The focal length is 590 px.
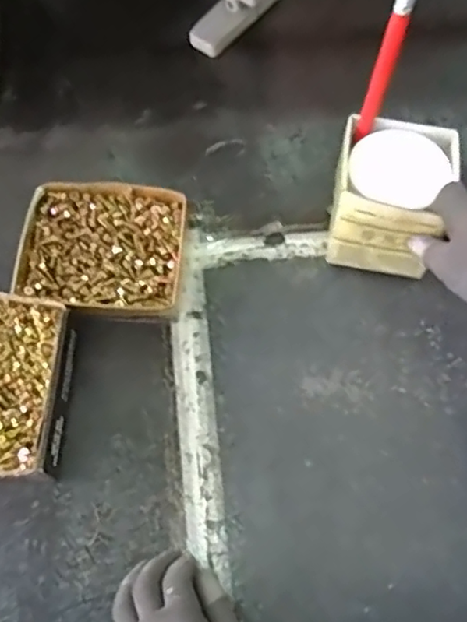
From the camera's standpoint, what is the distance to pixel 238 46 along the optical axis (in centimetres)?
80.9

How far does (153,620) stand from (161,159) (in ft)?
1.656

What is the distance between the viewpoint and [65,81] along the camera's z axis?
776mm

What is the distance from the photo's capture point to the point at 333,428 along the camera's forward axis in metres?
0.575

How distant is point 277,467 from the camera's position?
1.835 feet

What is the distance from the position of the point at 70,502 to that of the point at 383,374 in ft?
1.095

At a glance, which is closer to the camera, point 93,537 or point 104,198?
point 93,537

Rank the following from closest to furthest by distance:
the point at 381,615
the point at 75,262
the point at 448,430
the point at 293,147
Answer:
the point at 381,615 < the point at 448,430 < the point at 75,262 < the point at 293,147

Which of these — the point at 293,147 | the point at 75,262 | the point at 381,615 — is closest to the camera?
the point at 381,615

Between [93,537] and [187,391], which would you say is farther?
[187,391]

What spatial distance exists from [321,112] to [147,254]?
0.291 meters

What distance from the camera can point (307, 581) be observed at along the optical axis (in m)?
0.517

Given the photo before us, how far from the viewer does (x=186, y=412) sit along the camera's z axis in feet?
1.920

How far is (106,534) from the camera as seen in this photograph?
0.541 metres

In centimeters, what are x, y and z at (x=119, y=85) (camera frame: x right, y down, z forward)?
(-14.6, -28.9, 76.9)

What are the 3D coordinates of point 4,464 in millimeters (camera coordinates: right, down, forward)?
(-207, 139, 527)

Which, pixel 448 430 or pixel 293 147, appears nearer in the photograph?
pixel 448 430

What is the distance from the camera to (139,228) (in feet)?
2.124

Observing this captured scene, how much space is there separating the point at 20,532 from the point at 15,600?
5.8 centimetres

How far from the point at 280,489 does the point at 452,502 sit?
0.541 feet

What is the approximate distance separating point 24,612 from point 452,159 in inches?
22.74

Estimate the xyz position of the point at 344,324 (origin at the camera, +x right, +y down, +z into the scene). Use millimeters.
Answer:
(118, 14, 625)

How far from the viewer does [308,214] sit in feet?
2.220
